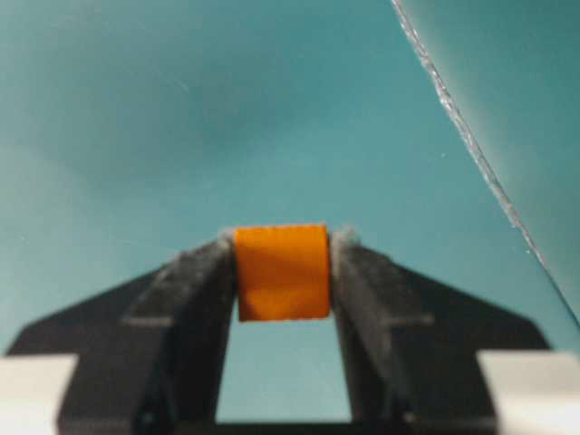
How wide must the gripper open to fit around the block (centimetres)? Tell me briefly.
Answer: The block: about 2.2 cm.
